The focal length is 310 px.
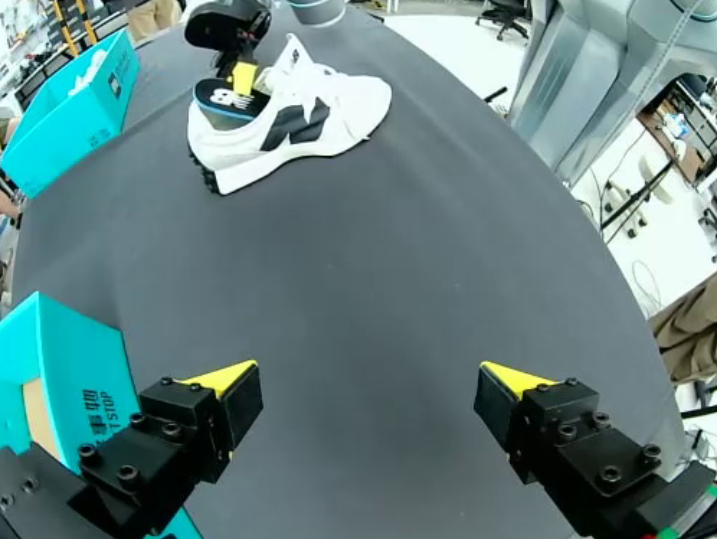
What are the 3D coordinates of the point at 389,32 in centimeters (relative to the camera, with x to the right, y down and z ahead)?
(6.9, -56.8, 56.6)

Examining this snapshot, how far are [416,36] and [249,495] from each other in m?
2.848

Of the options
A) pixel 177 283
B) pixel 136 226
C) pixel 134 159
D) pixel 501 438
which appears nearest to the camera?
pixel 501 438

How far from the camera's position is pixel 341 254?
0.333m

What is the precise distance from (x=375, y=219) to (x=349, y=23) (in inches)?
24.01

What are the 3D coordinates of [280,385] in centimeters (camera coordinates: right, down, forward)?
(-7.7, 11.4, 27.7)

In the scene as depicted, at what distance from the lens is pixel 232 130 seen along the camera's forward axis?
299mm

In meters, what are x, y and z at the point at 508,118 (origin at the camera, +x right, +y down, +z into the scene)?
(0.456, -0.454, 0.761)

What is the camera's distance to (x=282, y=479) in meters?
0.239

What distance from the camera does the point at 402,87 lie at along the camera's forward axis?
1.515 ft

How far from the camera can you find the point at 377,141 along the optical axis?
15.85 inches

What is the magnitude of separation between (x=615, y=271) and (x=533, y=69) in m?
0.596

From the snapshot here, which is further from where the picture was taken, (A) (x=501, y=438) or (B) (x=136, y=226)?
(B) (x=136, y=226)

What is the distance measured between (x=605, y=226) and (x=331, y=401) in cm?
154.5

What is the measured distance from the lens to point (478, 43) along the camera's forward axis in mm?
2030

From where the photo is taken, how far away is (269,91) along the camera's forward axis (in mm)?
297

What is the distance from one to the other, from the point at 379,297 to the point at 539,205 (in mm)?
269

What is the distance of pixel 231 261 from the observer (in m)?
0.325

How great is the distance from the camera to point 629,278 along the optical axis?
3.773 ft

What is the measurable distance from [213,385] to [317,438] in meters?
0.214

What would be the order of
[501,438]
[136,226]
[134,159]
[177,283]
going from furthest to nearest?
1. [134,159]
2. [136,226]
3. [177,283]
4. [501,438]

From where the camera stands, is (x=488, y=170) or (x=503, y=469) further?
(x=488, y=170)

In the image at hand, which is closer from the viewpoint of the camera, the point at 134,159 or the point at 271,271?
the point at 271,271
